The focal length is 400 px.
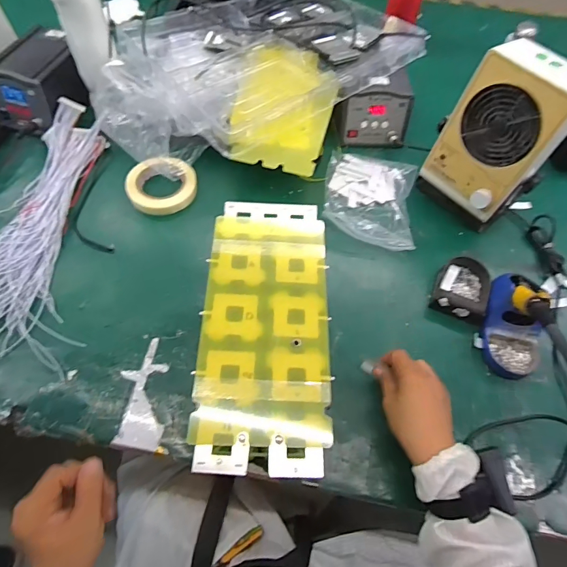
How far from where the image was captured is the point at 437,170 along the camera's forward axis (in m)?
0.656

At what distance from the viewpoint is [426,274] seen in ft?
2.113

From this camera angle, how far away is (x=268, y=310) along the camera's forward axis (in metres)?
0.446

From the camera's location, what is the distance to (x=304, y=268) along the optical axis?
1.563 ft

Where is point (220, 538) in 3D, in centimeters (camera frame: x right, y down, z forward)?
(-9.0, 36.3, 56.5)

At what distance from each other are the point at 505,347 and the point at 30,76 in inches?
35.08

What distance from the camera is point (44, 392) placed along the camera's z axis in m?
0.514

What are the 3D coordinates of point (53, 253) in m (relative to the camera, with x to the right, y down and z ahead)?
(-0.357, -0.046, 0.614)

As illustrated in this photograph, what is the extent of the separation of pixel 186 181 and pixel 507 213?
573mm

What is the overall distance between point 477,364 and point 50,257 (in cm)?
65.7

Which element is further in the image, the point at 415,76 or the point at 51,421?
the point at 415,76

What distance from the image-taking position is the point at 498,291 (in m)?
0.588

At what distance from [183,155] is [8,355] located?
40.0 cm

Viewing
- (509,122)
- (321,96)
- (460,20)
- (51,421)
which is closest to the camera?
(51,421)

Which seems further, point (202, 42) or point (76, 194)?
point (202, 42)

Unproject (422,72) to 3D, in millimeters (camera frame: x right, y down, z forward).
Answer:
(377, -572, 1074)

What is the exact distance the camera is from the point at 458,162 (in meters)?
0.626

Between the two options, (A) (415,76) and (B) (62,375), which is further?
(A) (415,76)

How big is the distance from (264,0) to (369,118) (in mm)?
368

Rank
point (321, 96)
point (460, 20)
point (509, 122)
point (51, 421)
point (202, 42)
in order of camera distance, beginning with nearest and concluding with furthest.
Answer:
point (51, 421)
point (509, 122)
point (321, 96)
point (202, 42)
point (460, 20)

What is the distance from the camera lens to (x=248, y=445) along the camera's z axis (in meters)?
0.375

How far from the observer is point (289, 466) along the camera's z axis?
36.9 centimetres

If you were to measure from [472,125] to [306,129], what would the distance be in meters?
0.255
